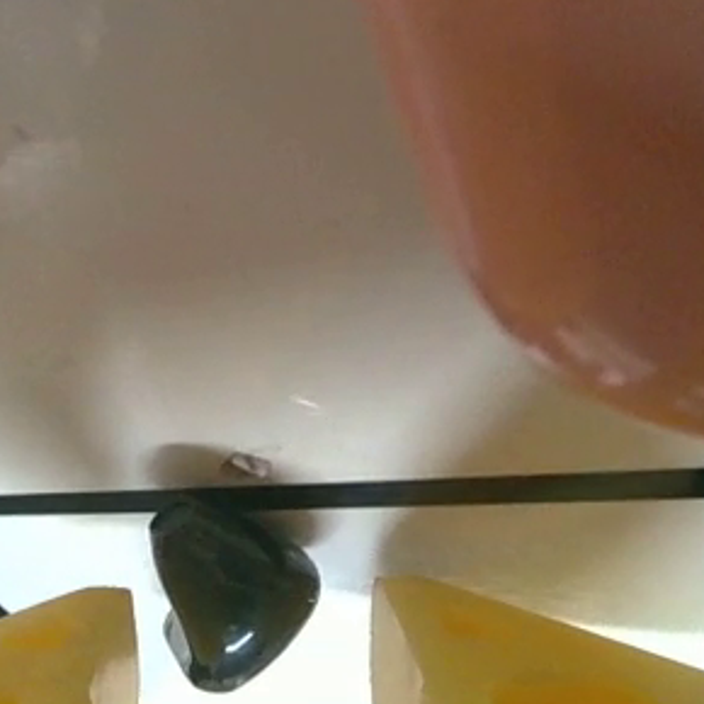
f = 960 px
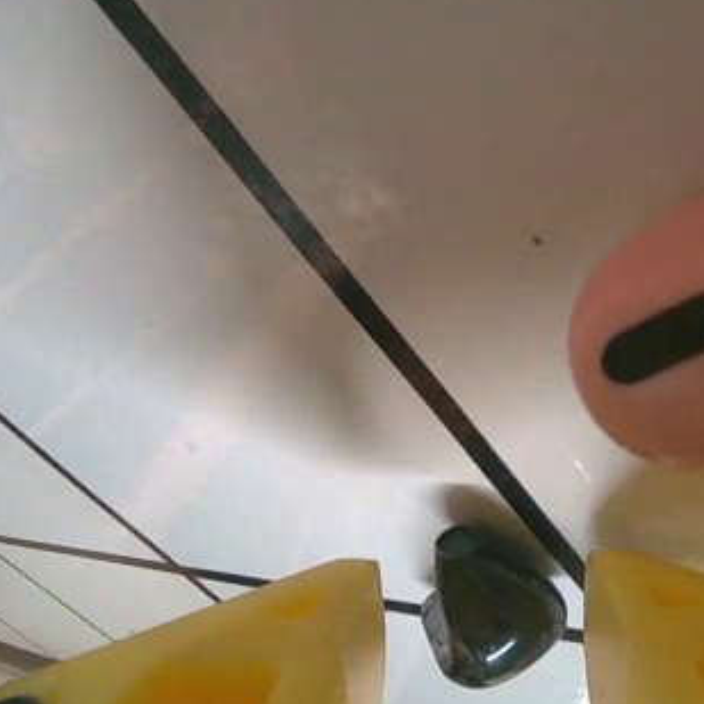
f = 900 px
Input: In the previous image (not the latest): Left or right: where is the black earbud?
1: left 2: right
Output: 1
